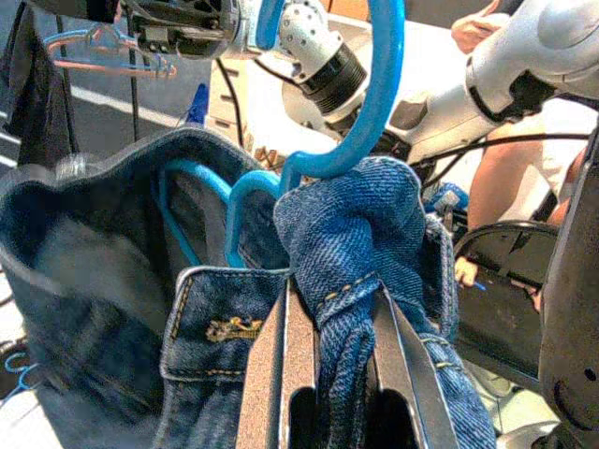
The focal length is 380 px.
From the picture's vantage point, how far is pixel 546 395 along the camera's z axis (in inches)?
10.03

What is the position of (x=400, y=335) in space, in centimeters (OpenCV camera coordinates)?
(1.9, 2.2, 7.4)

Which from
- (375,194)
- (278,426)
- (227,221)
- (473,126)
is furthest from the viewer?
(473,126)

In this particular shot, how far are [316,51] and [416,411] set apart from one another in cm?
32.1

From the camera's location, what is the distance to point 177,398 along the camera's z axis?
0.117 metres

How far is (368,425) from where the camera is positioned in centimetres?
7.0

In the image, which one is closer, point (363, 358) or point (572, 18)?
point (363, 358)

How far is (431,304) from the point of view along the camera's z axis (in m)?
0.115

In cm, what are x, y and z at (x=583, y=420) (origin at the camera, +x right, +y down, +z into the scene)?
(16.6, 11.7, 22.4)

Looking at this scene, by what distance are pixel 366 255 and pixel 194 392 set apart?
0.237ft

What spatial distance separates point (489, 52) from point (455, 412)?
0.930 feet

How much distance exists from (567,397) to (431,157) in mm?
213

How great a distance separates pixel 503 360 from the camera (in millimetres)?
875

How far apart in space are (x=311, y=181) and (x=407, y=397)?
0.192 ft

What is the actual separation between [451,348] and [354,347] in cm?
4.6

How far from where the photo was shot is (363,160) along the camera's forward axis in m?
0.099

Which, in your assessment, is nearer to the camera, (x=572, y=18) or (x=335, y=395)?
(x=335, y=395)

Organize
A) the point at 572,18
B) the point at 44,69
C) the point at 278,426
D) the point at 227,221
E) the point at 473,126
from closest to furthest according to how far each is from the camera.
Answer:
the point at 278,426
the point at 227,221
the point at 572,18
the point at 473,126
the point at 44,69

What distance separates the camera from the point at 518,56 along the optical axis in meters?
0.262

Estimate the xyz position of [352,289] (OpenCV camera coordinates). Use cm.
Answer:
(1.0, 1.4, 7.8)

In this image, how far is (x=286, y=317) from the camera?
0.255 feet

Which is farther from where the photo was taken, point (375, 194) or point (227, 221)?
point (227, 221)

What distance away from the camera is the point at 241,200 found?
0.152 metres
